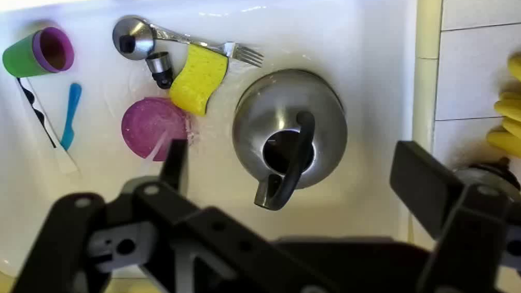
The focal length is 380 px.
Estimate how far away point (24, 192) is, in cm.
76.9
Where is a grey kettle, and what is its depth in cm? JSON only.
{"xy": [290, 128], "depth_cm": 55.0}
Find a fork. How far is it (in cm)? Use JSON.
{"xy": [241, 52], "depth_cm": 63.5}
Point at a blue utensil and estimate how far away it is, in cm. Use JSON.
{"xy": [71, 115], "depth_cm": 74.2}
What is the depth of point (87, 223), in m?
0.099
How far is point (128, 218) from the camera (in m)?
0.111
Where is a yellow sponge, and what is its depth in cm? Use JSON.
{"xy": [199, 79], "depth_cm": 65.5}
